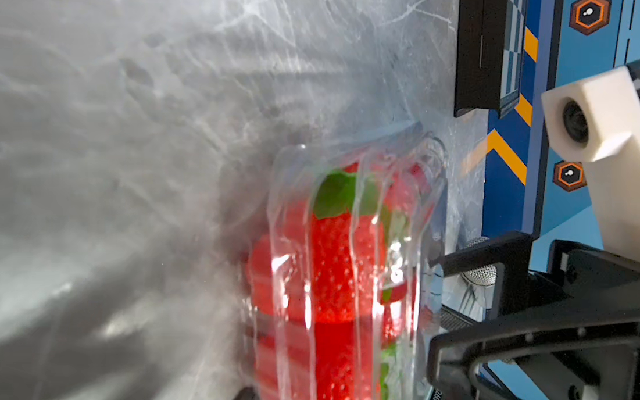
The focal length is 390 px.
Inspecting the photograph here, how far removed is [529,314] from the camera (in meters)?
0.13

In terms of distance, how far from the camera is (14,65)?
0.220 feet

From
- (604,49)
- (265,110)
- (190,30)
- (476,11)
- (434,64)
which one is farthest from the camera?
(604,49)

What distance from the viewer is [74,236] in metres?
0.08

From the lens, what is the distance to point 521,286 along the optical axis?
0.690 ft

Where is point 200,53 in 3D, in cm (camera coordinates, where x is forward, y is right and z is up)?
(9.7, -2.8, 3.3)

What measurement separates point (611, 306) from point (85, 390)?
15.1 cm

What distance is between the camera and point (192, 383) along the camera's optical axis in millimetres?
109

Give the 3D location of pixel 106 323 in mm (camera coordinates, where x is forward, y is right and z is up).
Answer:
(86, -44, -24)

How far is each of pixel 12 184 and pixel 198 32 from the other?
4.9cm

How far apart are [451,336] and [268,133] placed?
9.2 centimetres

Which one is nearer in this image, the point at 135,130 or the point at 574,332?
the point at 135,130

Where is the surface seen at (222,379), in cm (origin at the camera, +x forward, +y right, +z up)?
(11.8, -2.8, -4.9)

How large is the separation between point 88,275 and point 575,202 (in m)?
0.59

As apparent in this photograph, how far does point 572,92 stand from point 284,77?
0.410ft

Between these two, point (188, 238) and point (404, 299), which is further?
point (404, 299)

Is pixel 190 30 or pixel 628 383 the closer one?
pixel 190 30

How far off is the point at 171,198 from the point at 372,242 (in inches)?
2.18

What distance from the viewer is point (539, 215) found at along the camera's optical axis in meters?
0.54

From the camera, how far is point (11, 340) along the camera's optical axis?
0.07m

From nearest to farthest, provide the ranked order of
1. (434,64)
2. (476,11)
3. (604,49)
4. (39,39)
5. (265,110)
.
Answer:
(39,39)
(265,110)
(434,64)
(476,11)
(604,49)

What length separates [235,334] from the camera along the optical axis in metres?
0.12

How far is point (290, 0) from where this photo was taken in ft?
0.40
